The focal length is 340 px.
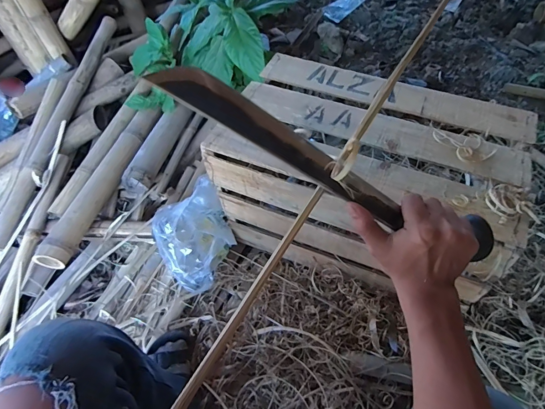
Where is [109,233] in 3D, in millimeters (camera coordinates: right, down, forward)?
(-425, 76, 941)

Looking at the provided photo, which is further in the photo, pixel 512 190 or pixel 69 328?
pixel 512 190

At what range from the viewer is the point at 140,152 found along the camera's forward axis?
1033 millimetres

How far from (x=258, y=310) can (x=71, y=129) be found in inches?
31.79

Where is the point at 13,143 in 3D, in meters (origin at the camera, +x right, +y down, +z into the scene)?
(-0.763, -0.181, 1.090)

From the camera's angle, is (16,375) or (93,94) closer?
(16,375)

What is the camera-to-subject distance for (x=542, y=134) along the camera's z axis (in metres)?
1.069

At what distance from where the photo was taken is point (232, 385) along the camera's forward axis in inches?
29.03

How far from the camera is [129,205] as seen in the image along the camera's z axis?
3.353 feet

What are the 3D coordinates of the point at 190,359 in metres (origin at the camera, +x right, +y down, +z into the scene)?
(-0.174, 0.337, 0.760)

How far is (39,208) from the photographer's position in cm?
97.6

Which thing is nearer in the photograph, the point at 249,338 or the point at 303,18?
the point at 249,338

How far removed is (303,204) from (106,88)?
92.3cm

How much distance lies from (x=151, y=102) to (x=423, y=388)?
1.122 metres

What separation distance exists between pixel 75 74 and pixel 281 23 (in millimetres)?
948

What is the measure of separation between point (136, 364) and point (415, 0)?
6.329 feet

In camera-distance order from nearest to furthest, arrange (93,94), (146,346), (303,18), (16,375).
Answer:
(16,375), (146,346), (93,94), (303,18)

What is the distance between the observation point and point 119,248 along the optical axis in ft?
3.152

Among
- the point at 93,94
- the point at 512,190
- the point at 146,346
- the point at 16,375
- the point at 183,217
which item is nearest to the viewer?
the point at 16,375

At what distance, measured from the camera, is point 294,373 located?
0.720 m

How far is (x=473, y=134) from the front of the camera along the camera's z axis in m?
0.631

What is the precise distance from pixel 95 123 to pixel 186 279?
62.2 cm

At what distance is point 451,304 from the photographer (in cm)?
32.4
